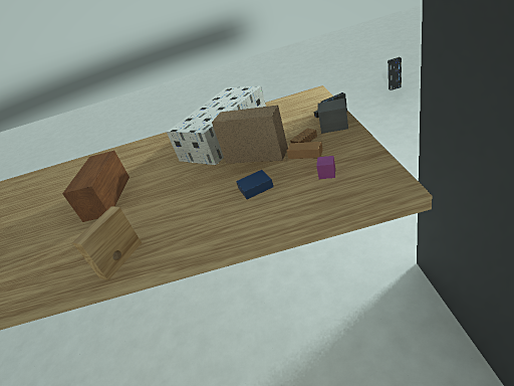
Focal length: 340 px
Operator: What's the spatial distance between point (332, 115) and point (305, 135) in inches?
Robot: 2.7
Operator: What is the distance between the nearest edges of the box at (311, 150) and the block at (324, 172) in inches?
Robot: 1.6
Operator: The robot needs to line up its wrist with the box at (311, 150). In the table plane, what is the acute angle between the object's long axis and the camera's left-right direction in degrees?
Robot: 20
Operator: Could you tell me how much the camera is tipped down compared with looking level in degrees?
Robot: 34
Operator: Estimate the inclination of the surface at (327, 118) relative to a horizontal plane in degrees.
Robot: 90
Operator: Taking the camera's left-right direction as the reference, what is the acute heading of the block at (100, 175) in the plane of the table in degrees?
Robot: 88
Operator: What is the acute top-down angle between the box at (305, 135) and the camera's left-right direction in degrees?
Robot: 43
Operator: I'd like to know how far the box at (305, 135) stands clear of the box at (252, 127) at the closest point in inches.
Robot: 0.3
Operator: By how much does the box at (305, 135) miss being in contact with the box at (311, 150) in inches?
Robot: 0.3
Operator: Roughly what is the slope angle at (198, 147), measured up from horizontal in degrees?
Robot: 90
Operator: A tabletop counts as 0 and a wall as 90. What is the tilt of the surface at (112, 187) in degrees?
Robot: 90
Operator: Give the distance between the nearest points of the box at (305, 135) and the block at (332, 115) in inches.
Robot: 0.5
